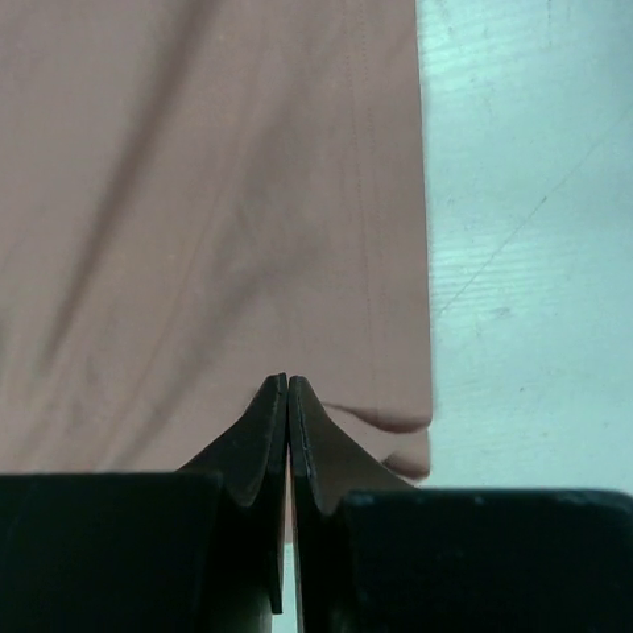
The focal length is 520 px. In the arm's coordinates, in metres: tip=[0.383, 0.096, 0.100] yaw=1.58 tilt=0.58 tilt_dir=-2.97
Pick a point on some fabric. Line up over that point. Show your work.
Fabric: pixel (140, 207)
Going straight down, the gripper lands at: (311, 306)
Gap right in the image ≈ -0.073 m
Gap up in the image ≈ 0.043 m
Image right, in the arm's axes = (cos(yaw), sin(yaw)) = (cos(1.58), sin(1.58)) = (-0.009, 1.000)
Image up, in the arm's axes = (-sin(yaw), cos(yaw)) = (-1.000, -0.009)
Move = gap right × image right + gap up × image up = -0.073 × (-0.009, 1.000) + 0.043 × (-1.000, -0.009) = (-0.042, -0.073) m
Goal = tip + move = (0.383, 0.096) + (-0.042, -0.073) = (0.341, 0.023) m
Length of the move = √((-0.042)² + (-0.073)²) = 0.084 m
Lined up to begin with (within 0.02 m)? 0.084 ≥ 0.02, so no
